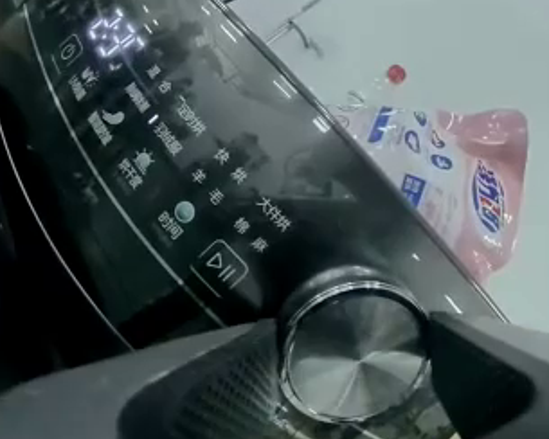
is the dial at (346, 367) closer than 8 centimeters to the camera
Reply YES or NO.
NO

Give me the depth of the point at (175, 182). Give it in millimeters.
111

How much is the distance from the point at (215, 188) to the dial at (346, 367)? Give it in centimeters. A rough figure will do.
9

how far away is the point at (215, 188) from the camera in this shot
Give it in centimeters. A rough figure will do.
11

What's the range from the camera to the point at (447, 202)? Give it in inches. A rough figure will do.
8

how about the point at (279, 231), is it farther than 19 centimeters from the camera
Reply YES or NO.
NO

